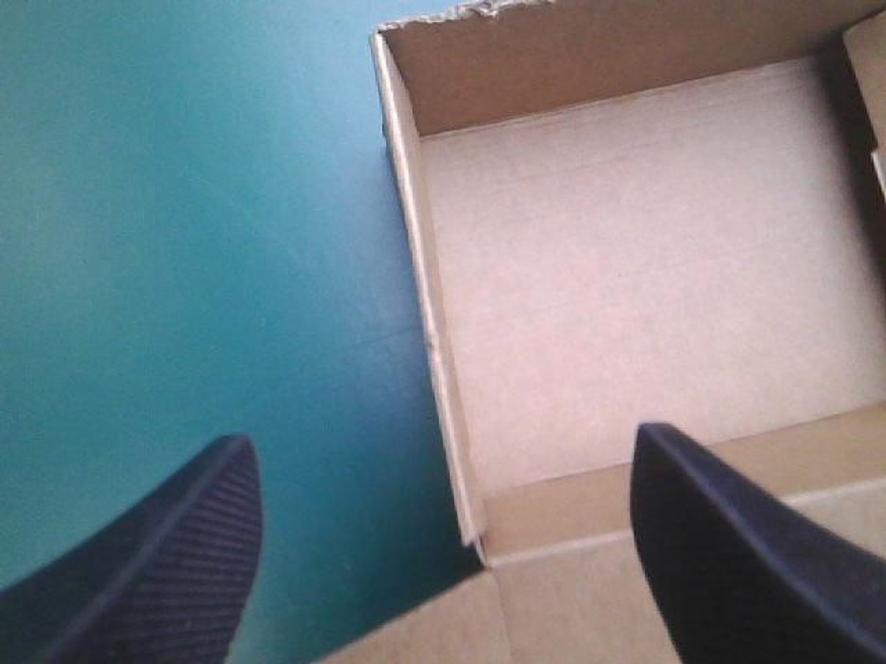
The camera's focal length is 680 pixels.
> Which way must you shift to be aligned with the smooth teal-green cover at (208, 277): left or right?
Pretty sure it's left.
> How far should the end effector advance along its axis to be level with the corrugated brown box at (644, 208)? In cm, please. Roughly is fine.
Approximately 23 cm.
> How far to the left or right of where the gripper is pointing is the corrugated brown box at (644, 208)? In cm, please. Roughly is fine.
Maybe 10 cm right.
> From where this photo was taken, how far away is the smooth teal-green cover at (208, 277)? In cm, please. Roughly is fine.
That's 34 cm.
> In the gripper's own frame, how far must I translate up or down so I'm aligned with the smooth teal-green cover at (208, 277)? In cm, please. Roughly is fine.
It's 4 cm down.
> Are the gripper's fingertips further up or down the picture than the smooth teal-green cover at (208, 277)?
The gripper's fingertips are further down in the picture.
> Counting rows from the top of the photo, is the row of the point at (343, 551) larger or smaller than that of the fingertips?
The row number is larger for the point at (343, 551).
